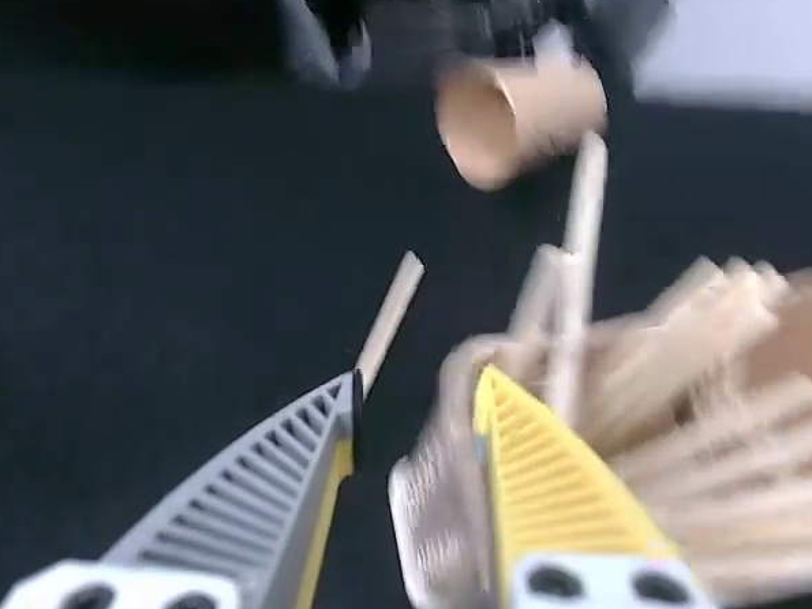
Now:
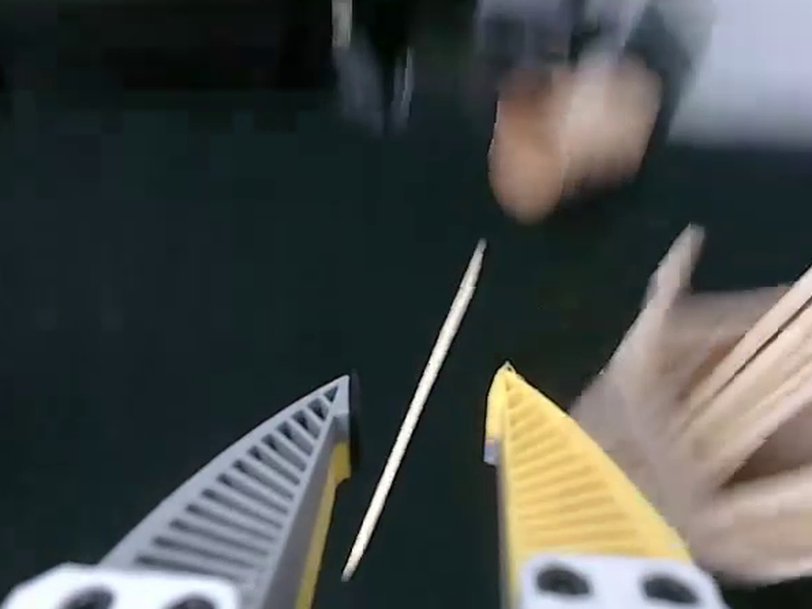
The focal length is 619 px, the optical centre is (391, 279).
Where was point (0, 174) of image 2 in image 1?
out of view
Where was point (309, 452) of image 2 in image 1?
on the gripper
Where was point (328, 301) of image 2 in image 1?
[248, 335]
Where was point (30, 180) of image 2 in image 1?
out of view
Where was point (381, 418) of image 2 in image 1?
hidden
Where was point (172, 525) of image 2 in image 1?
on the gripper
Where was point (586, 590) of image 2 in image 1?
on the gripper
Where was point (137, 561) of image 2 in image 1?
on the gripper
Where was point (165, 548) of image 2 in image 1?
on the gripper
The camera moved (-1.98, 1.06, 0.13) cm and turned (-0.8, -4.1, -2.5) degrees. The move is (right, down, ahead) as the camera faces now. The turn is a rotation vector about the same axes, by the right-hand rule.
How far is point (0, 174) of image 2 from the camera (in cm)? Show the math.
Same point in image 1: out of view, so can't triangulate
Depth by eye ≈ 36.4 cm
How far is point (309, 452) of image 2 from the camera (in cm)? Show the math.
Same point in image 1: it moves with the camera, so can't triangulate
Depth by eye ≈ 10.7 cm
